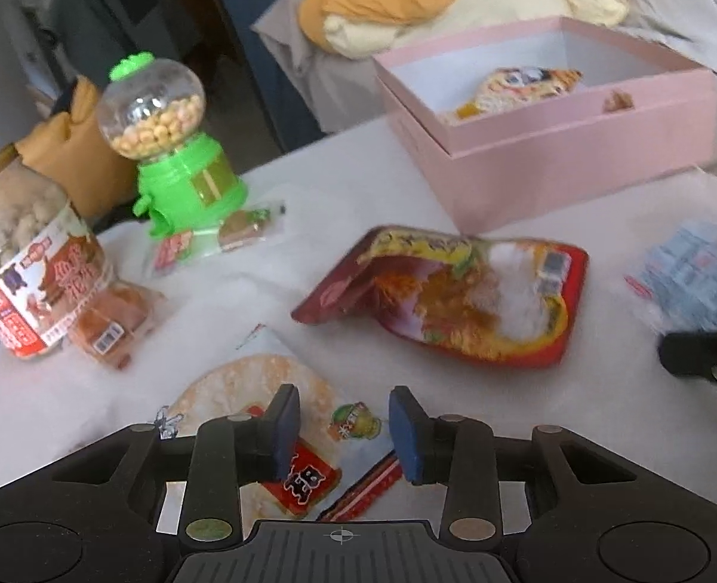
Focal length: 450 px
Next: the spot at <185, 256> or the spot at <11, 109>, which is closer to the camera?
The spot at <185, 256>
Next: the spot at <410, 494> or the spot at <638, 239>, which is closer to the camera?
The spot at <410, 494>
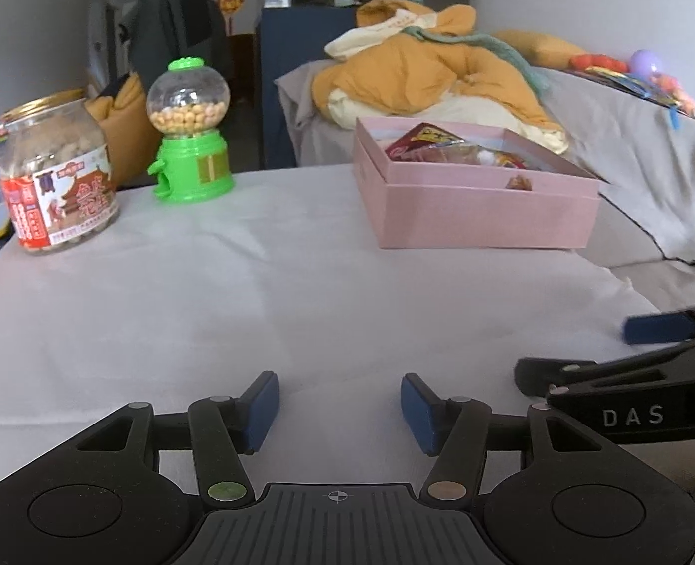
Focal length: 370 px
Next: the spot at <477, 49> or the spot at <628, 403>, which is closer to the camera?
The spot at <628, 403>
Next: the spot at <104, 125> or the spot at <247, 70>, which is closer to the camera?
The spot at <104, 125>
